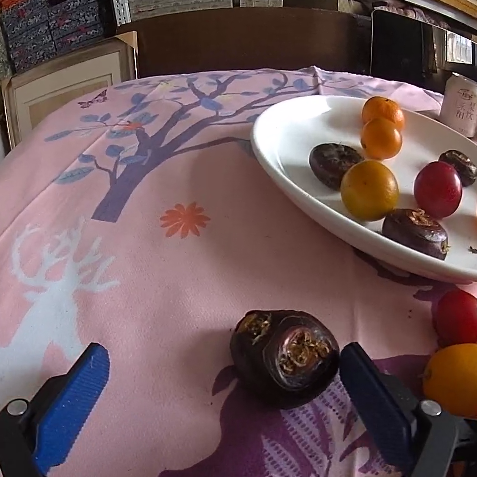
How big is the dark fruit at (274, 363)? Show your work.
Actual size ≈ 3.9 cm
Opposite edges: (251, 392), (314, 316)
Size in the image = √((314 − 251)² + (392 − 316)²) = 99 px
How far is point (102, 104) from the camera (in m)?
0.396
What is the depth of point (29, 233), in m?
0.191
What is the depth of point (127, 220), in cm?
19.3
